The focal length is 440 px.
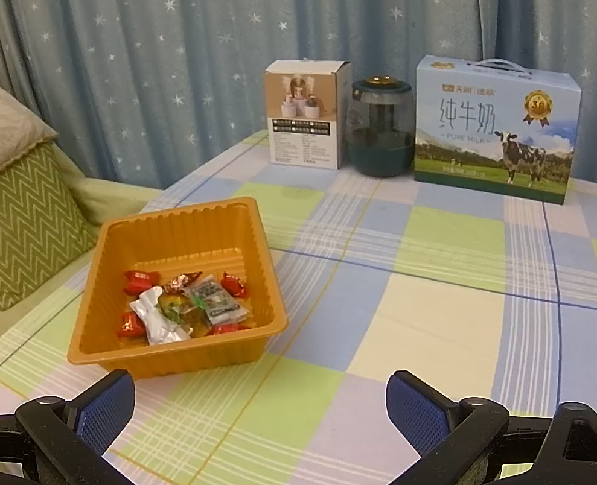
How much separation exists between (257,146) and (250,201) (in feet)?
1.214

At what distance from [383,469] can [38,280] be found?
1.127 m

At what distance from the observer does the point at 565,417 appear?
77 millimetres

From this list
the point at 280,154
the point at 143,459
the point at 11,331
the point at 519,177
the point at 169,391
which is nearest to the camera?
the point at 143,459

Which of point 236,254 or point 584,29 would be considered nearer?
point 236,254

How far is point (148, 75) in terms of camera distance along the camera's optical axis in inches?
48.09

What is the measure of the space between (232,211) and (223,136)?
0.629m

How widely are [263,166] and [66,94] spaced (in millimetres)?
885

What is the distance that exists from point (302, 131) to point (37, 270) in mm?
851

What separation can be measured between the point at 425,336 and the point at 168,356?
0.270 meters

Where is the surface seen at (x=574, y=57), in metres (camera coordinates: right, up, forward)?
(0.545, 0.367, 0.712)

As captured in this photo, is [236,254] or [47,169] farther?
[47,169]

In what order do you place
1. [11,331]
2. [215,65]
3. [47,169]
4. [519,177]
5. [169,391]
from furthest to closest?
[47,169], [215,65], [519,177], [11,331], [169,391]

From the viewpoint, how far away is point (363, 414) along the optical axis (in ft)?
1.289

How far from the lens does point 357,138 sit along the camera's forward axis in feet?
2.569

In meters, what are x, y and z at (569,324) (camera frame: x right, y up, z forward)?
(0.324, -0.091, 0.461)

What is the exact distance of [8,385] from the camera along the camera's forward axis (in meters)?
0.425

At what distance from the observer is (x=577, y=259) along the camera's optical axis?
55.9cm

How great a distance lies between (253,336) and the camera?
401 millimetres

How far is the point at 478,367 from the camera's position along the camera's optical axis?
428mm

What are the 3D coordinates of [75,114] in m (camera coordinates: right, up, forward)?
(-0.734, 0.438, 1.335)

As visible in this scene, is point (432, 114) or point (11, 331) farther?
point (432, 114)

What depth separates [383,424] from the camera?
0.381 m
